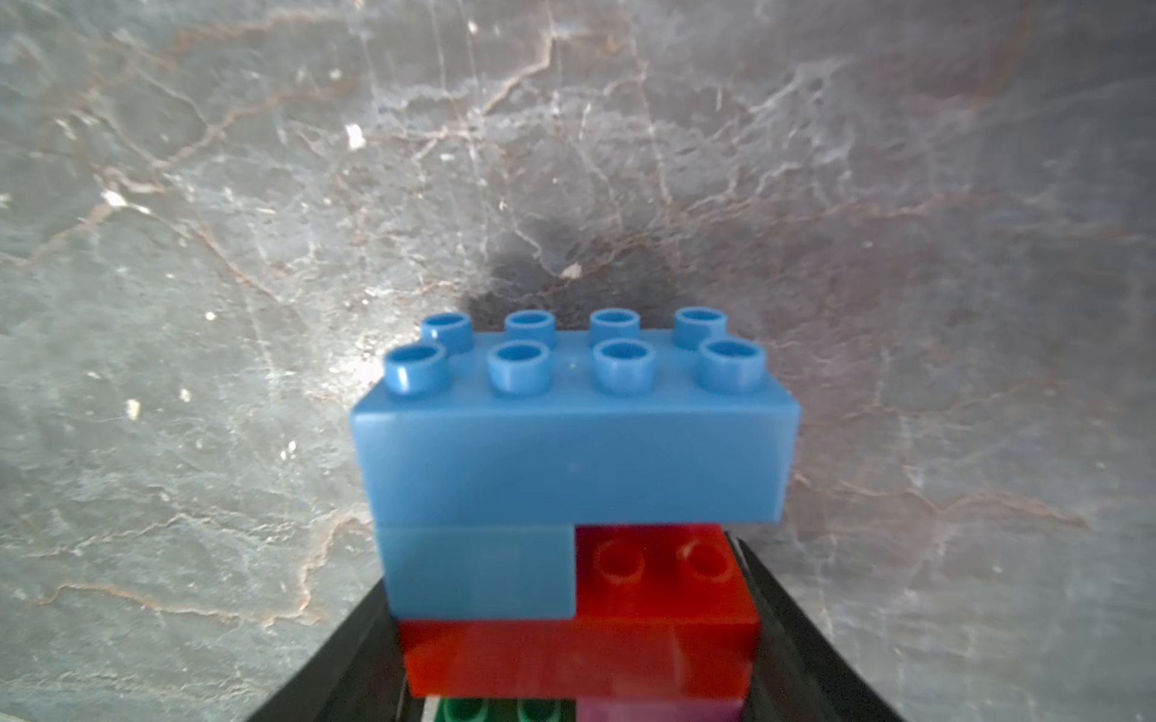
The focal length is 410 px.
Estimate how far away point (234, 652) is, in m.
0.141
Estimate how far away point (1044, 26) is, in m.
0.067
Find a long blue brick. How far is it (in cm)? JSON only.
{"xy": [435, 434], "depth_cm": 5.7}
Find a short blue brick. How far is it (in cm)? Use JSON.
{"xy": [459, 573], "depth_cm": 6.6}
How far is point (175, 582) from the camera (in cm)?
13.4
